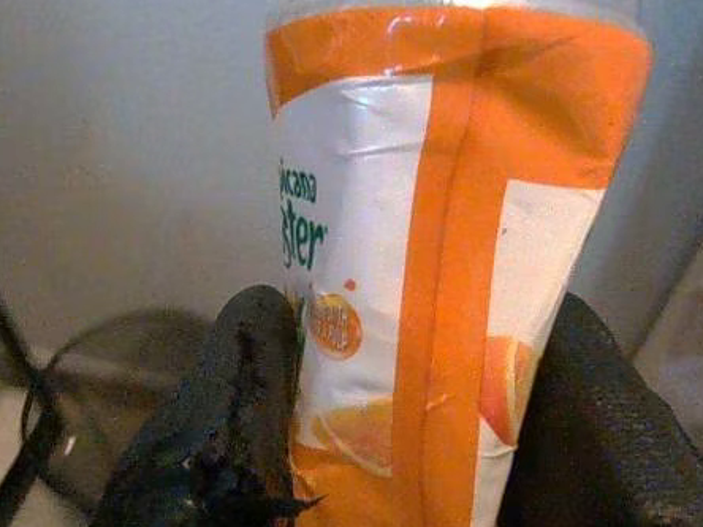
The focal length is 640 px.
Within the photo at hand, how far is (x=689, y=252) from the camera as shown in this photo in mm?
560

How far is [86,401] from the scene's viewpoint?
891 mm

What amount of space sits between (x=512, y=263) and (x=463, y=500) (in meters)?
0.026

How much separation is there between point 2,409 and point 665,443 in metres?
0.975

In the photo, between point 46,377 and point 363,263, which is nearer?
point 363,263

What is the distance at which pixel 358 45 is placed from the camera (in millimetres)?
61

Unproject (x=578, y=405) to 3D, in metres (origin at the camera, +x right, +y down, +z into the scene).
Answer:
(0.022, 0.014, 0.063)

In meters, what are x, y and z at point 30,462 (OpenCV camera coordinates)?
(-0.419, 0.260, 0.837)

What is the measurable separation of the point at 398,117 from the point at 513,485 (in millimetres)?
42

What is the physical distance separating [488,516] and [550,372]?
0.055 ft

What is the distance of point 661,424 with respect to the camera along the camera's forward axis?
61 millimetres

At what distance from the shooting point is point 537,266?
63 millimetres

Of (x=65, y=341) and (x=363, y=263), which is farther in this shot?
(x=65, y=341)

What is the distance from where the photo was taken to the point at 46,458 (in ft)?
2.774

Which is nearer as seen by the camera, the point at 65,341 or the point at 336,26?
the point at 336,26

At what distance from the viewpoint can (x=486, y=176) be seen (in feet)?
0.200

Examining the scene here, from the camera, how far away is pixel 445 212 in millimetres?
62
